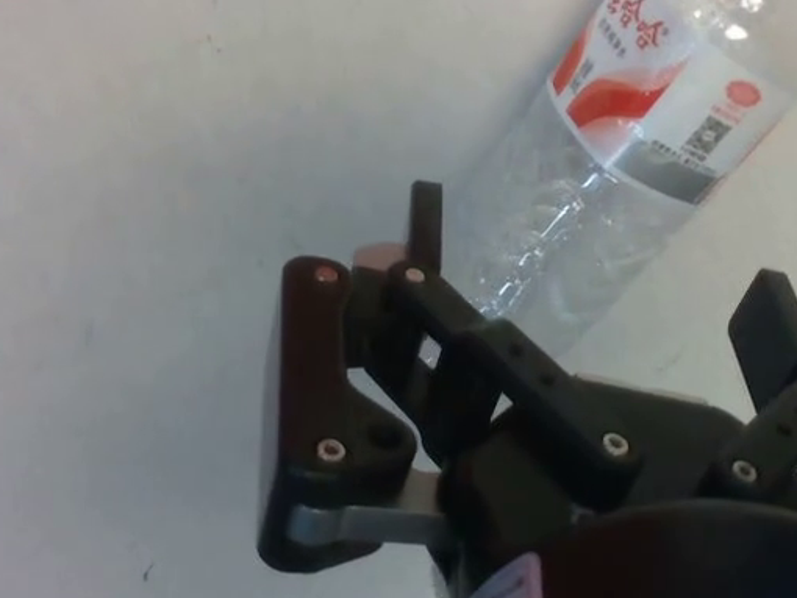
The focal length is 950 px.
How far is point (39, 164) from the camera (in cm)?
34.4
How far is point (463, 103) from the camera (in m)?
0.350
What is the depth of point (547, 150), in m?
0.320
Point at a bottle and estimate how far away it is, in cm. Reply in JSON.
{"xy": [674, 83], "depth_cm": 28.8}
